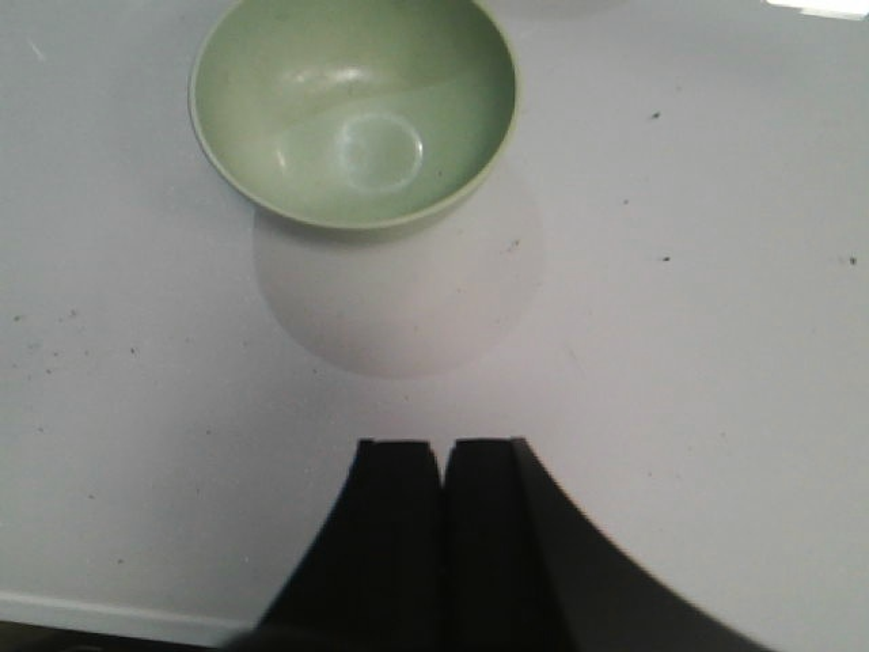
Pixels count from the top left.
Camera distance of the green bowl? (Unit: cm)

33.9 cm.

